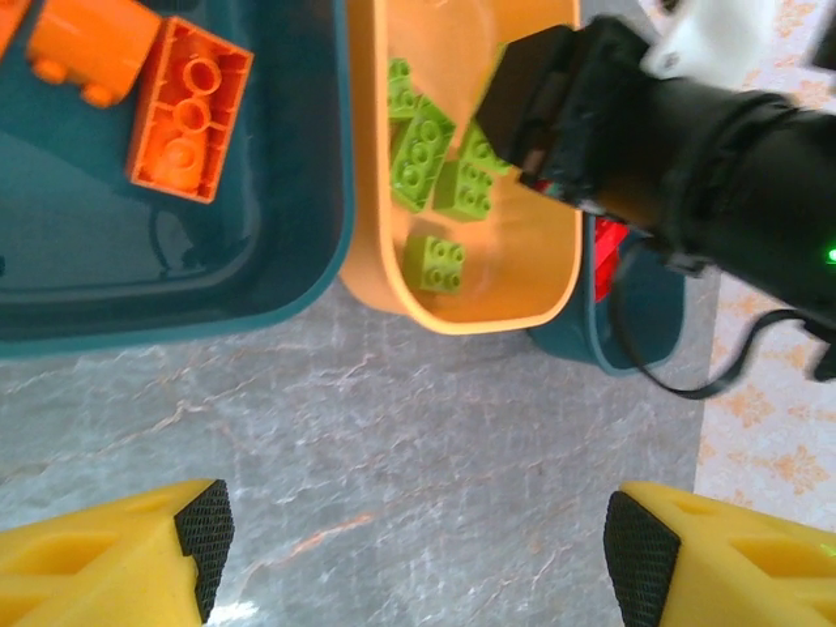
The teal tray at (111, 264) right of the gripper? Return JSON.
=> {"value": false}
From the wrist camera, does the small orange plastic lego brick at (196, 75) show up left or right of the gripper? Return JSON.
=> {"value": "left"}
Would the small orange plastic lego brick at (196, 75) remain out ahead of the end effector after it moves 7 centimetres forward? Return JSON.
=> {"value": true}
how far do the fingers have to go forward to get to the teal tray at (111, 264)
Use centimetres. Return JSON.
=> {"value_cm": 12.8}
